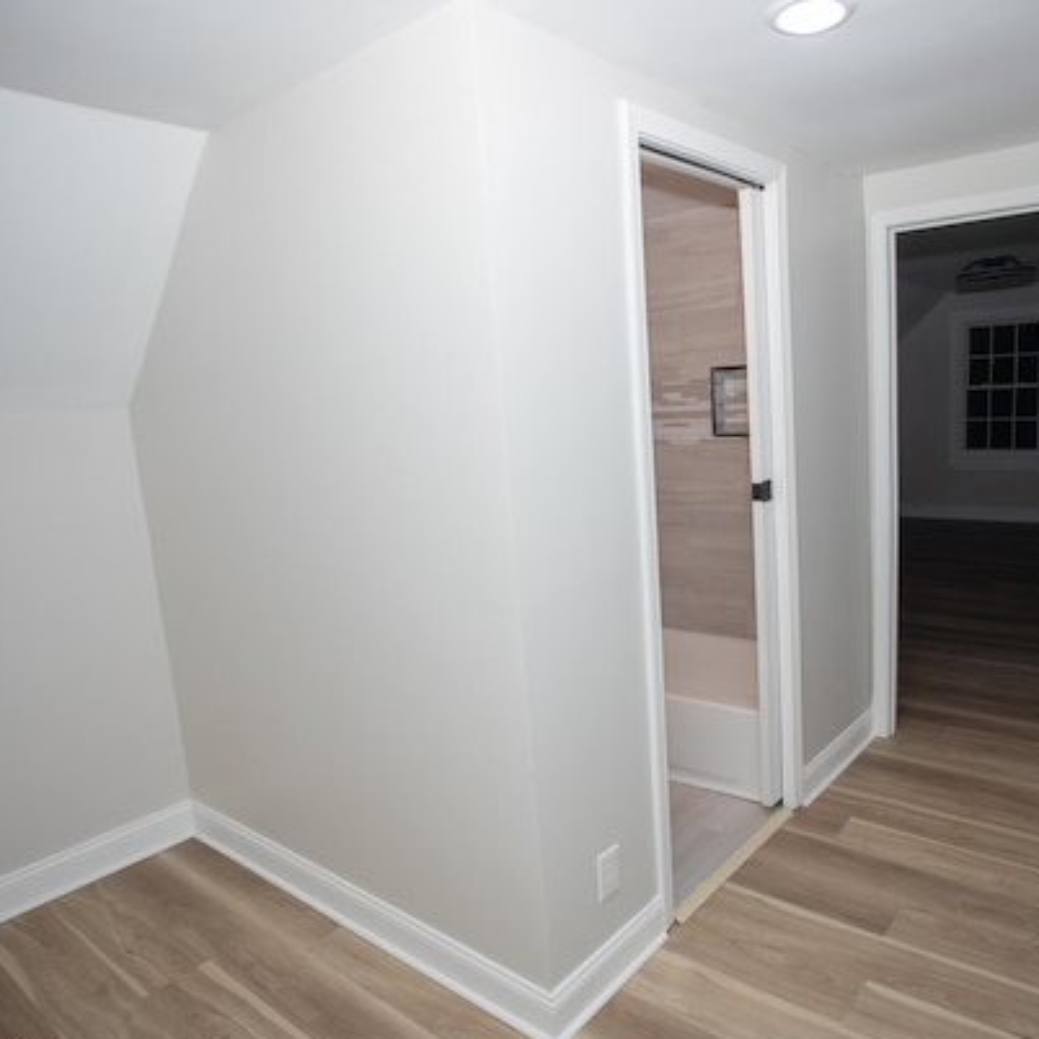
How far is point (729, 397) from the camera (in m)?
2.883
